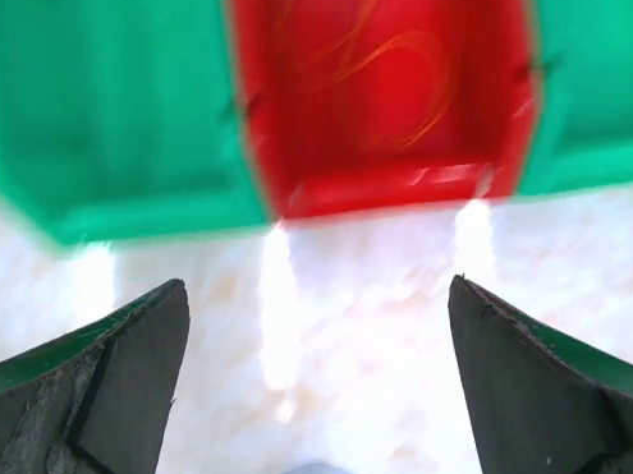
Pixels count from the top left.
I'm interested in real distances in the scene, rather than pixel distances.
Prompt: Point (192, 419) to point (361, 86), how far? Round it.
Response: It comes to 22 cm.

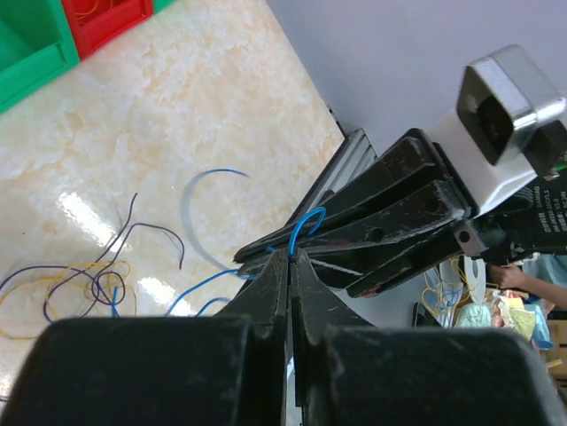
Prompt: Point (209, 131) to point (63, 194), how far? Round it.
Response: It comes to 20 cm.

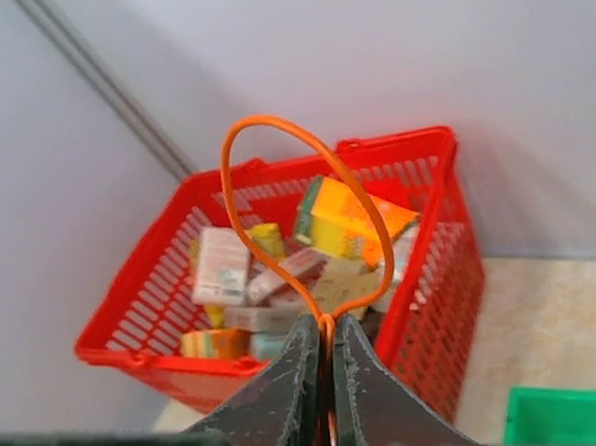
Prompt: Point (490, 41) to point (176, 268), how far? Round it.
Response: It comes to 53 cm.

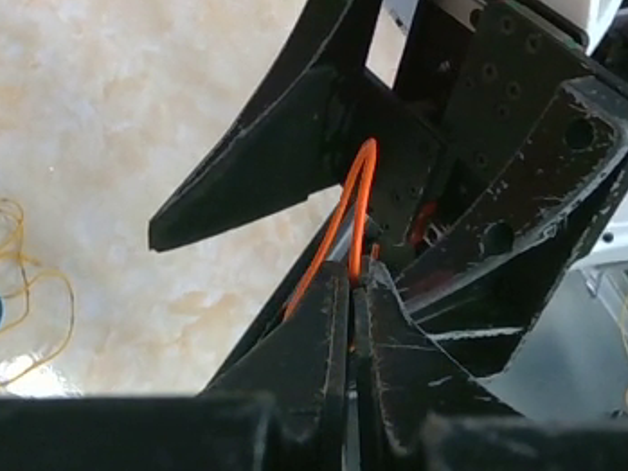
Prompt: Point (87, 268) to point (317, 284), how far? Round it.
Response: It comes to 31 cm.

